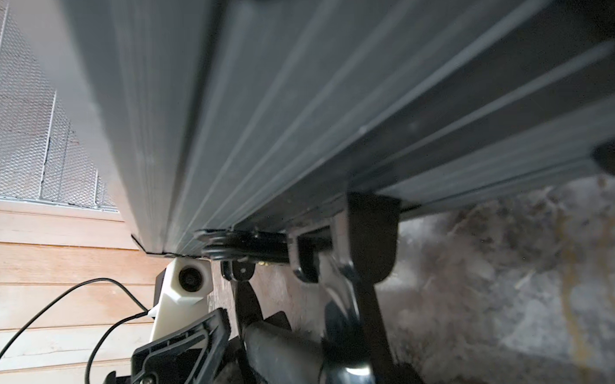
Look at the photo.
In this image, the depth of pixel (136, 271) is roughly 58.2 cm.
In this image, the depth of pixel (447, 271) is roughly 9.0 cm.
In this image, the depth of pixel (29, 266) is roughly 52.1 cm.
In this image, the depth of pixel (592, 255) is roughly 5.8 cm.
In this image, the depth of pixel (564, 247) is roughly 6.3 cm.
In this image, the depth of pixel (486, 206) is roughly 8.1 cm.
